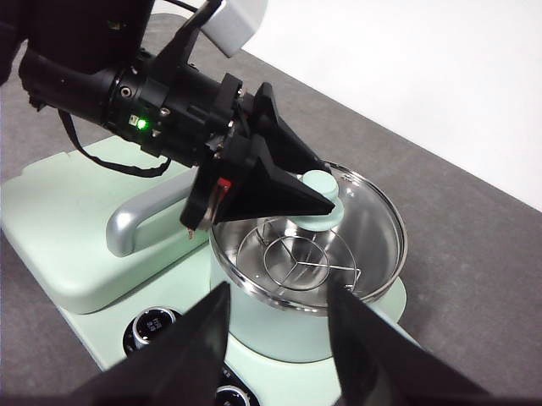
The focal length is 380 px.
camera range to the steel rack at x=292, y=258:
36.9 cm
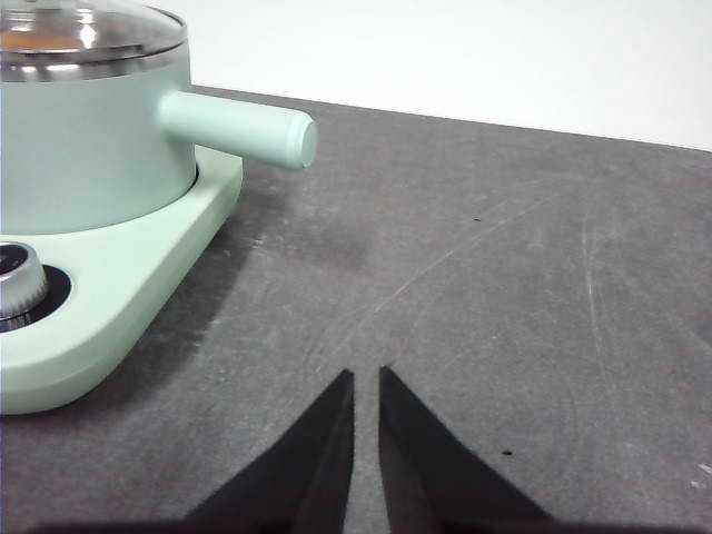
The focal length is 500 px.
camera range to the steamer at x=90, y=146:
25.4 cm
